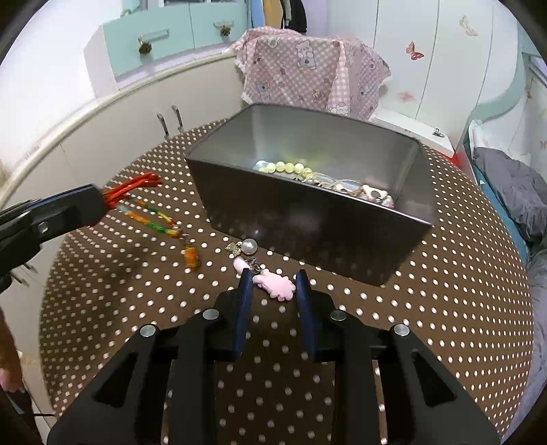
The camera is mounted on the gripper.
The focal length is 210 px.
[request] Which is the closer of the two, the pink charm at (277, 286) or the pearl at (250, 246)?
[reply] That's the pink charm.
[request] Which is the closer of the two, the dark box at (308, 219) or the surface at (180, 224)?
[reply] That's the dark box at (308, 219).
[request] Which is the closer of the two, the surface at (340, 50) or the surface at (141, 215)?
[reply] That's the surface at (141, 215).
